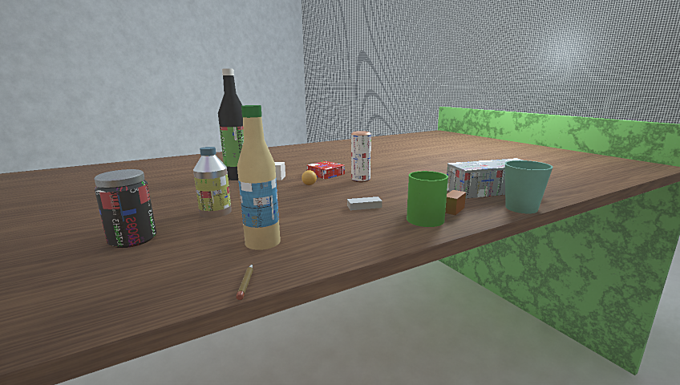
What is the direct line distance between the cup at (525, 184) and the jar at (125, 208)?
A: 132.9 centimeters
B: 73.4 centimeters
B
Determine whether the mug at (427, 198) is positioned at a distance of less than 150 centimeters from the camera.
A: Yes
B: No
A
Say the depth of the cup at (525, 184).
A: 155.8 centimeters
B: 104.5 centimeters
C: 232.3 centimeters
D: 70.1 centimeters
D
How far off is the spot at (347, 152) from whoever took this picture?
A: 62.4 centimeters
B: 136.7 centimeters
C: 28.5 centimeters
B
Which lies at a shorter distance from the camera: the spot at (252, 212) or the box at (326, 169)?
A: the spot at (252, 212)
B: the box at (326, 169)
A
From this vantage point, how far off is the jar at (125, 208)?
A: 15.8 centimeters
B: 57.2 centimeters
C: 8.3 centimeters
D: 30.0 centimeters
B
What's the depth of the spot at (14, 44) in this frame?
A: 410.3 centimeters
B: 200.3 centimeters
B
How much distance separates the camera from the spot at (388, 235)?
A: 128.0 centimeters
B: 31.0 centimeters
C: 63.0 centimeters
C
